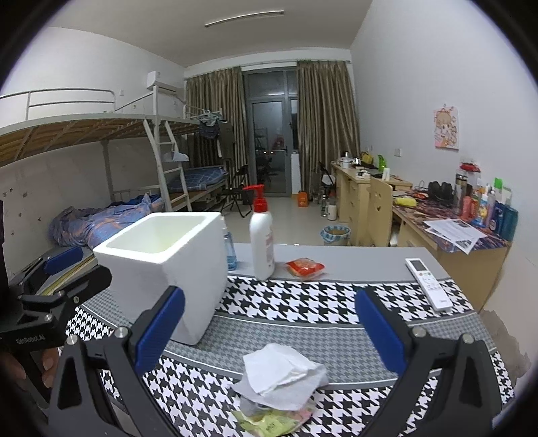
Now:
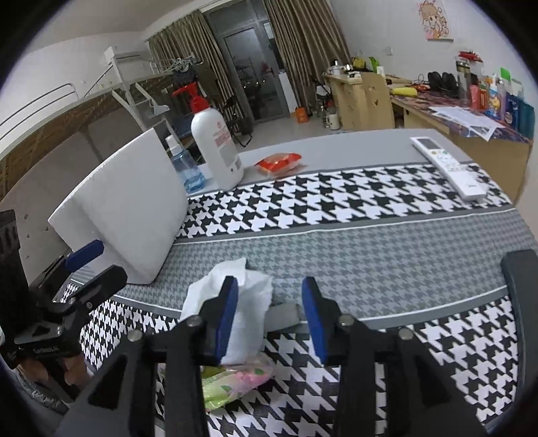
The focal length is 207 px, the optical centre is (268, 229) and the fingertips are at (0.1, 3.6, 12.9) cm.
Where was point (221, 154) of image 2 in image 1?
[267, 252]
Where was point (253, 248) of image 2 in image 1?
[290, 334]
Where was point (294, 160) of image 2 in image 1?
[319, 269]
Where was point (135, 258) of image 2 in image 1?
[191, 322]
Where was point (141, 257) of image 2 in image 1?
[196, 322]
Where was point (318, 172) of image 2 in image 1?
[335, 282]
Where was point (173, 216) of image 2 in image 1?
[218, 292]
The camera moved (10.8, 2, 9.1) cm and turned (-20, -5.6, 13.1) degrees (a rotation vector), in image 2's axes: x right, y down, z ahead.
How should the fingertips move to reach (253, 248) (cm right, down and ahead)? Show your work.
Same point in image 1: (290, 334)
Lens distortion: too large to triangulate
Depth ≈ 23.9 cm
Right of the camera = (x - centre x) * depth / focal length = (253 - 268) * 23.9 / 207 = -1.7 cm
Down from the camera = (y - centre y) * depth / focal length = (248 - 229) * 23.9 / 207 = 2.2 cm
Offset = (right, down, depth) - fingertips = (-1.7, 2.2, 23.9) - (0.1, 3.6, 12.9) = (-1.8, -1.4, 11.0) cm
Between the fingers? no
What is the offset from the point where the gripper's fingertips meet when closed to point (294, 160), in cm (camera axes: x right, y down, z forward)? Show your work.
Same point in image 1: (319, 269)
Lens distortion: small
With the camera's turn undone = (319, 269) rotated by (20, 5.6, -13.1) degrees = (341, 181)
Disparity in x = 341 - 294 = 47 px
Pixels from centre = 341 - 268 = 73 px
Depth = (focal length * move right - pixels from centre * move ahead) / disparity = (207 * 10.8 - 73 * 9.1) / 47 = (2235.6 - 664.3) / 47 = 1571.3 / 47 = 33.4 cm
Right of the camera ≈ 4.3 cm
Down from the camera ≈ -11.7 cm
Offset = (right, down, depth) - fingertips = (4.3, -11.7, 33.4) - (0.1, 3.6, 12.9) = (4.2, -15.3, 20.5) cm
Between the fingers? no
